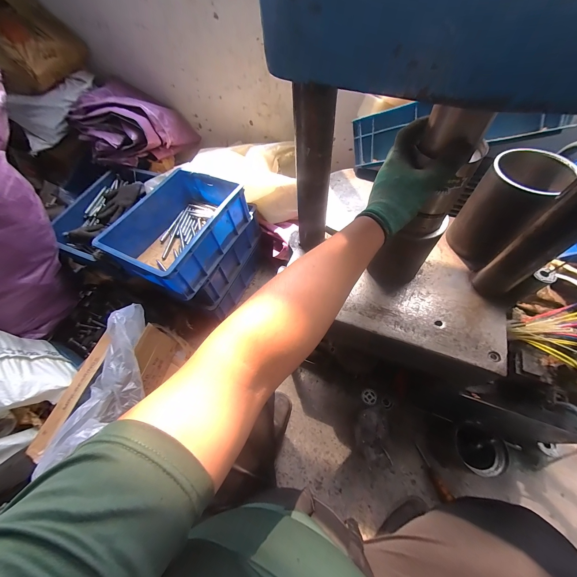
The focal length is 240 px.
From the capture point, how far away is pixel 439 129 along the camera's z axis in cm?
30.6

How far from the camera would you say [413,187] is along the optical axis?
12.35 inches

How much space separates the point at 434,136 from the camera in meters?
0.314

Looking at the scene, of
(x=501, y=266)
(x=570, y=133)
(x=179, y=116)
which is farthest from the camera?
(x=179, y=116)

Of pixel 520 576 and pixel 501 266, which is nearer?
pixel 520 576

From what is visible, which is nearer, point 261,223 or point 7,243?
point 7,243

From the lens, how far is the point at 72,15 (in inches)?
33.79

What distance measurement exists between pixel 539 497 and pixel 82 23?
82.99 inches

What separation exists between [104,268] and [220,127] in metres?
0.783

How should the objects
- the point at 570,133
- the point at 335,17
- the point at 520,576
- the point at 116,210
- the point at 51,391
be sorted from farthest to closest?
the point at 116,210
the point at 51,391
the point at 570,133
the point at 520,576
the point at 335,17

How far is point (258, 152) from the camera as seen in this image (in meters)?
0.903

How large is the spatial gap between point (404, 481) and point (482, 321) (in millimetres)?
543

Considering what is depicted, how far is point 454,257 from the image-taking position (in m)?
0.560

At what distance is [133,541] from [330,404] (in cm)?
77.4

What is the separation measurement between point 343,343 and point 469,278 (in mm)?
431

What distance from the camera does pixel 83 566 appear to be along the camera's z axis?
13.4 centimetres

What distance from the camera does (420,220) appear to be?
1.307 ft

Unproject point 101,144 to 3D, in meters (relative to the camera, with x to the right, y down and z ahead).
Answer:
(-0.683, -0.527, 0.885)

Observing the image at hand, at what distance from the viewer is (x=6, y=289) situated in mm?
642

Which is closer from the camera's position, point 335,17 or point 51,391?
point 335,17

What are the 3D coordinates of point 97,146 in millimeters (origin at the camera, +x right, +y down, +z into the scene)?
(-695, -516, 882)

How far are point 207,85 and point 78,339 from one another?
1.095m

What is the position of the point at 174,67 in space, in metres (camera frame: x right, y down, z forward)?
(-0.438, -0.849, 0.930)
